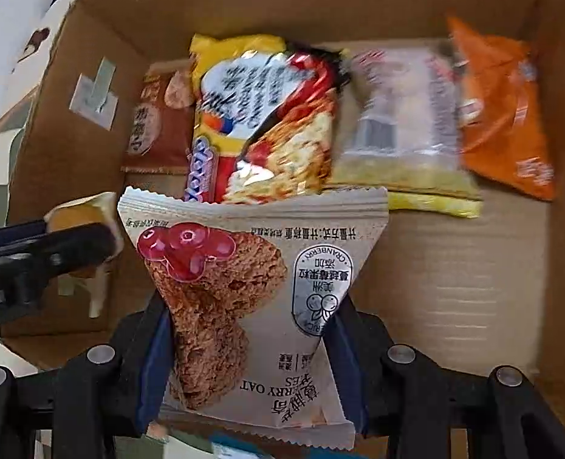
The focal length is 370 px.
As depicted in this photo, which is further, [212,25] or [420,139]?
[212,25]

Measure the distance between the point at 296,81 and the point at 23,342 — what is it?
0.800 feet

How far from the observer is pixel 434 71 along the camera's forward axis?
0.647 feet

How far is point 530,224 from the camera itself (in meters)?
0.20

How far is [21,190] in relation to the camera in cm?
20.3

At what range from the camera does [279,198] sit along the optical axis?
0.717 feet

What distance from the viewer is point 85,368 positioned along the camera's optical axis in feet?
0.23

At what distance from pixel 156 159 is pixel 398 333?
212mm

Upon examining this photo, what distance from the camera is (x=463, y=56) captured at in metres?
0.19

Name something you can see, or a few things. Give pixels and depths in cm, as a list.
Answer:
- yellow-red noodle pack [265,121]: 22.5 cm
- orange bag [502,115]: 19.0 cm
- pale bread pack [404,121]: 19.3 cm
- cranberry oat cookie pack [246,285]: 10.0 cm

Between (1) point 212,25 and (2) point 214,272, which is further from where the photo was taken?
(1) point 212,25

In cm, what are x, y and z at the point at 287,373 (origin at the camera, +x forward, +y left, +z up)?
(10.5, -0.2, -4.3)

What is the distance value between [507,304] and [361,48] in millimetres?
196

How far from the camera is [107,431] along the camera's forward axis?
60 mm

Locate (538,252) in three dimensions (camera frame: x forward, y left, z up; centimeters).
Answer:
(20.0, -16.4, -2.0)

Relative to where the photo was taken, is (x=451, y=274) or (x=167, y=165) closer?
(x=451, y=274)

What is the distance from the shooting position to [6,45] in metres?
0.79

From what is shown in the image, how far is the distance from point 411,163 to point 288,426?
144 millimetres
